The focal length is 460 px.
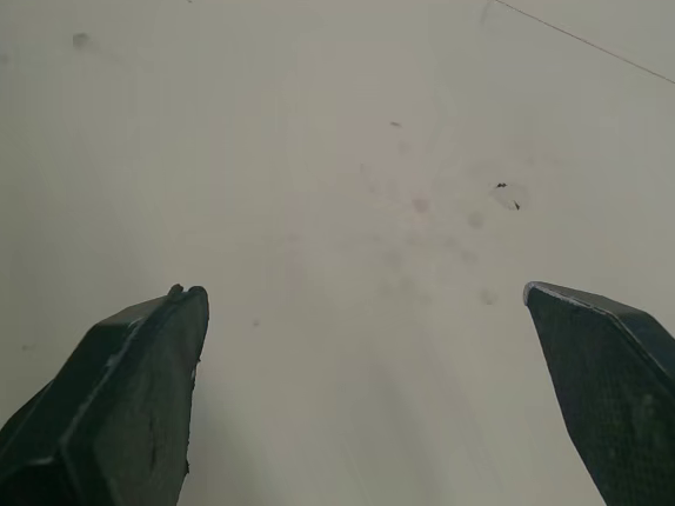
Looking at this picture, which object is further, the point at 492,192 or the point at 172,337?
the point at 492,192

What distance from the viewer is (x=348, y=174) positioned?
0.202 m

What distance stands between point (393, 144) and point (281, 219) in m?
0.065

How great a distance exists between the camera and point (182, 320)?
8.5 cm

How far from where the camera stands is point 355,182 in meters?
0.201

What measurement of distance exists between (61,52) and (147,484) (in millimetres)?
212

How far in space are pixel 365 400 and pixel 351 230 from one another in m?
0.069

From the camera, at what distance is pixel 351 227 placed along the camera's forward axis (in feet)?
0.629

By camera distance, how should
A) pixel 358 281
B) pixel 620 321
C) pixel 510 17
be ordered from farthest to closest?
pixel 510 17 → pixel 358 281 → pixel 620 321

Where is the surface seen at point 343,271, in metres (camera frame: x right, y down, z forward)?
(0.002, 0.007, 0.183)

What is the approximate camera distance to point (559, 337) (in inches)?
3.42

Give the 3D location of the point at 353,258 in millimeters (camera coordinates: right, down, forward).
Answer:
(6, 2, 186)

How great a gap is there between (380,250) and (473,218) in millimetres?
46

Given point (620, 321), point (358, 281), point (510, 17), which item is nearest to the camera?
point (620, 321)

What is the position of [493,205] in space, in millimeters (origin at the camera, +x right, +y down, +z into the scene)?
(69, -21, 206)

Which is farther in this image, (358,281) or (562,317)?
(358,281)

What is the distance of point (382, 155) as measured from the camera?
209 mm

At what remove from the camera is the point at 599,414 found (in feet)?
0.241

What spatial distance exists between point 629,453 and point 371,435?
0.096 m

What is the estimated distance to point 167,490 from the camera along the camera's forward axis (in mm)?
72

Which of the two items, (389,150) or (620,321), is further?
(389,150)

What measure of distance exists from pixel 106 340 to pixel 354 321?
0.115 metres

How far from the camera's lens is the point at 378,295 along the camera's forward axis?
0.591 ft
